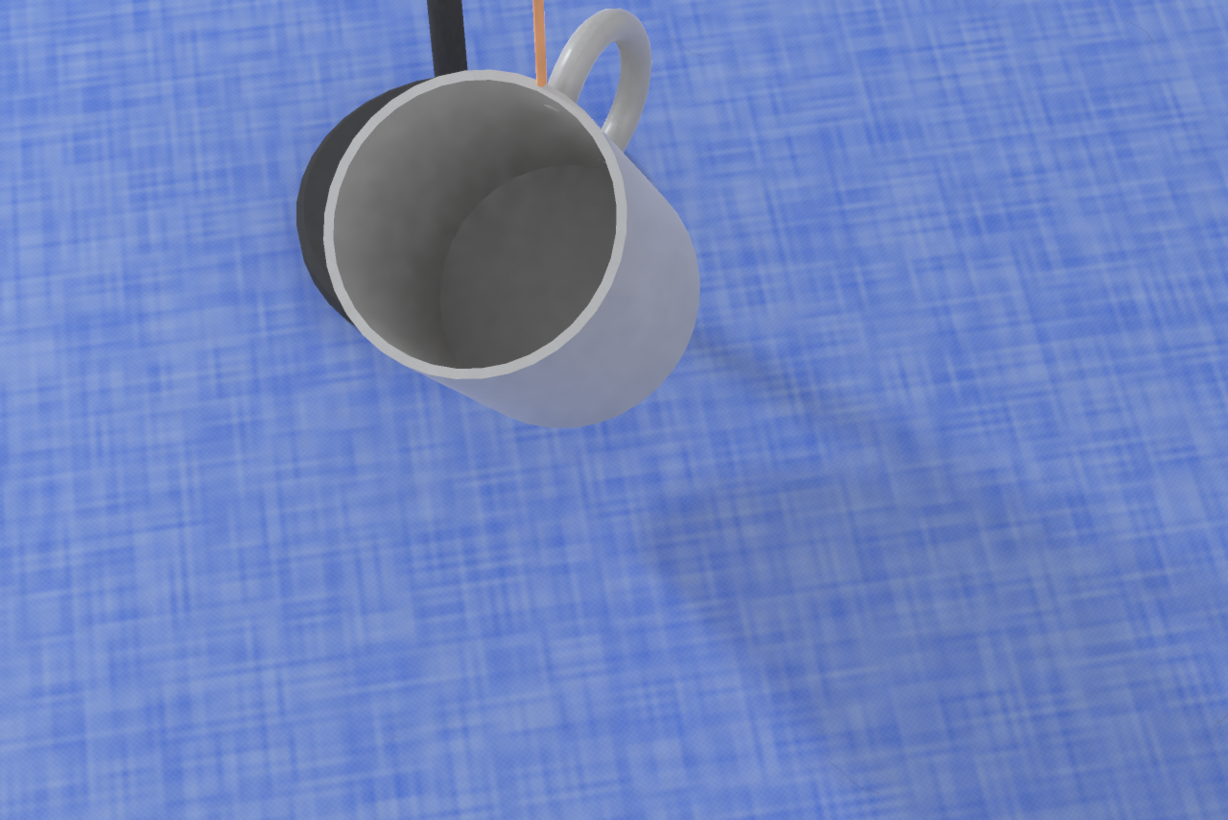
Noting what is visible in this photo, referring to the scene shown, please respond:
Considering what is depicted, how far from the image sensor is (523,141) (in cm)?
76.9

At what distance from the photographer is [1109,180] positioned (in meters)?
0.901

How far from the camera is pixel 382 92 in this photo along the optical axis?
0.924 metres

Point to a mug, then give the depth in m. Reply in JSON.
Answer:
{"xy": [517, 238], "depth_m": 0.801}

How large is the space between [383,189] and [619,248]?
0.298 feet

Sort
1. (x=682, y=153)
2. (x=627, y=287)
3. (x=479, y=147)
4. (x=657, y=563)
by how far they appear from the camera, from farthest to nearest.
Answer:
1. (x=682, y=153)
2. (x=657, y=563)
3. (x=479, y=147)
4. (x=627, y=287)

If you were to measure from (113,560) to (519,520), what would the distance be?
0.450ft

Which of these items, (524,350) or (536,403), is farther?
(524,350)

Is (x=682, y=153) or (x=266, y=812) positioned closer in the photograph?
(x=266, y=812)

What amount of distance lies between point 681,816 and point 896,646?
0.306 ft

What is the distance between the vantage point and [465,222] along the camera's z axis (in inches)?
31.73

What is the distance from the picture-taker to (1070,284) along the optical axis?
87.7cm

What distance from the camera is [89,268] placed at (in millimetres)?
882

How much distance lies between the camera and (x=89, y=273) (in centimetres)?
88.1

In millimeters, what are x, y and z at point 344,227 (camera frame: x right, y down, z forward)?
(-79, -54, 711)

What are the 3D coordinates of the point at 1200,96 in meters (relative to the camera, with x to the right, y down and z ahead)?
(0.223, -0.119, 0.922)

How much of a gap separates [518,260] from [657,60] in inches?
6.45

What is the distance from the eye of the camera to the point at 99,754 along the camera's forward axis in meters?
0.782
